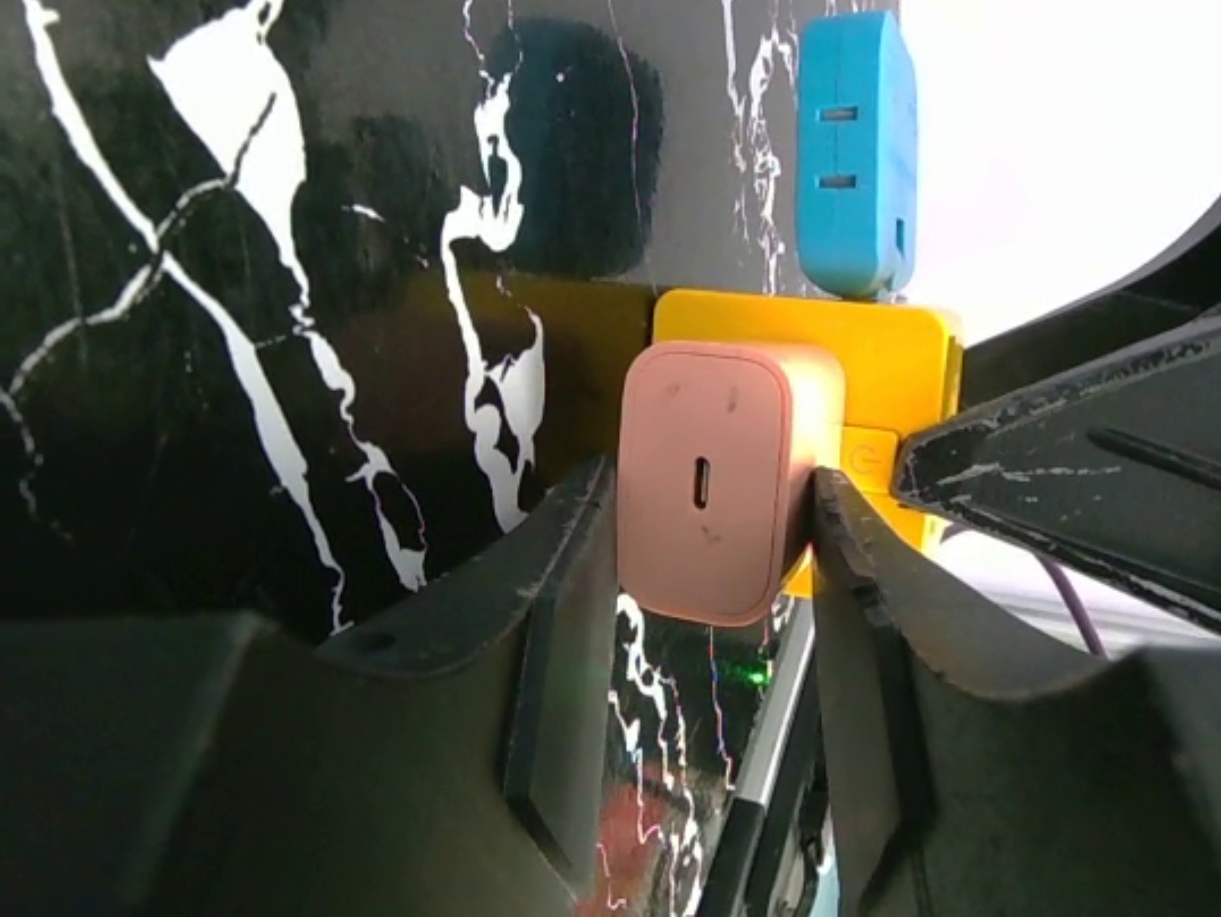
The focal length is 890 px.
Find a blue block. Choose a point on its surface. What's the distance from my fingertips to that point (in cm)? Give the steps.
Where the fingertips would meet: pixel (718, 495), depth ≈ 14.9 cm
Blue block: pixel (859, 82), depth ≈ 16.5 cm
Forward = object depth − fingertip depth = 16.5 − 14.9 = 1.6 cm
Right of the fingertips ≈ 2.6 cm
Down from the fingertips ≈ -7.5 cm
Distance = √(forward² + right² + down²) = √(1.6² + 2.6² + (-7.5)²) = 8.1 cm
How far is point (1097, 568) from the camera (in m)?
0.154
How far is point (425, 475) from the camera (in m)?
0.114
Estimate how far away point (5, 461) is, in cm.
6.5
